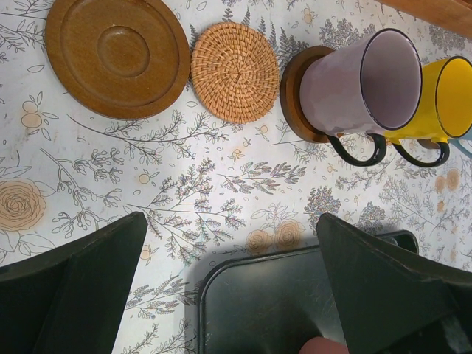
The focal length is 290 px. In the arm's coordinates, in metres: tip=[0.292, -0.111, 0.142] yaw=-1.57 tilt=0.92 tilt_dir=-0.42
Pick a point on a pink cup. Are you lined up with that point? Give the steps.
Pink cup: pixel (358, 91)
Where the gripper would land if lowered straight down: (165, 192)
Error right in the image ≈ 0.138 m
Error up in the image ≈ 0.088 m
Image right, in the arm's axes = (cos(yaw), sin(yaw)) = (cos(-1.57), sin(-1.57)) = (0.001, -1.000)
Image up, in the arm's axes = (-sin(yaw), cos(yaw)) = (1.000, 0.001)
Move = error right × image right + error up × image up = 0.138 × (0.001, -1.000) + 0.088 × (1.000, 0.001) = (0.088, -0.138) m
New position = tip + move = (0.292, -0.111) + (0.088, -0.138) = (0.380, -0.249) m
Distance to move = √(0.088² + (-0.138)²) = 0.164 m
Lined up (within 0.02 m)? 0.164 ≥ 0.02, so no
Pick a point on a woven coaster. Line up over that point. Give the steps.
Woven coaster: pixel (234, 66)
Where the gripper would land if lowered straight down: (165, 192)
Error right in the image ≈ 0.066 m
Error up in the image ≈ 0.121 m
Image right, in the arm's axes = (cos(yaw), sin(yaw)) = (cos(-1.57), sin(-1.57)) = (0.001, -1.000)
Image up, in the arm's axes = (-sin(yaw), cos(yaw)) = (1.000, 0.001)
Move = error right × image right + error up × image up = 0.066 × (0.001, -1.000) + 0.121 × (1.000, 0.001) = (0.121, -0.066) m
New position = tip + move = (0.292, -0.111) + (0.121, -0.066) = (0.413, -0.177) m
Distance to move = √(0.121² + (-0.066)²) = 0.138 m
Already lined up (within 0.02 m)? 0.138 ≥ 0.02, so no
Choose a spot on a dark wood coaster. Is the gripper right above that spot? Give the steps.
Dark wood coaster: pixel (119, 53)
Where the gripper would land if lowered straight down: (165, 192)
Error right in the image ≈ -0.040 m
Error up in the image ≈ 0.116 m
Image right, in the arm's axes = (cos(yaw), sin(yaw)) = (cos(-1.57), sin(-1.57)) = (0.001, -1.000)
Image up, in the arm's axes = (-sin(yaw), cos(yaw)) = (1.000, 0.001)
Move = error right × image right + error up × image up = -0.040 × (0.001, -1.000) + 0.116 × (1.000, 0.001) = (0.116, 0.040) m
New position = tip + move = (0.292, -0.111) + (0.116, 0.040) = (0.408, -0.071) m
Distance to move = √(0.116² + 0.040²) = 0.123 m
Lined up (within 0.02 m)? 0.123 ≥ 0.02, so no
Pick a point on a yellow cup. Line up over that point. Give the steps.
Yellow cup: pixel (448, 90)
Where the gripper would land if lowered straight down: (165, 192)
Error right in the image ≈ 0.322 m
Error up in the image ≈ 0.117 m
Image right, in the arm's axes = (cos(yaw), sin(yaw)) = (cos(-1.57), sin(-1.57)) = (0.001, -1.000)
Image up, in the arm's axes = (-sin(yaw), cos(yaw)) = (1.000, 0.001)
Move = error right × image right + error up × image up = 0.322 × (0.001, -1.000) + 0.117 × (1.000, 0.001) = (0.117, -0.322) m
New position = tip + move = (0.292, -0.111) + (0.117, -0.322) = (0.409, -0.433) m
Distance to move = √(0.117² + (-0.322)²) = 0.343 m
Already lined up (within 0.02 m)? 0.343 ≥ 0.02, so no
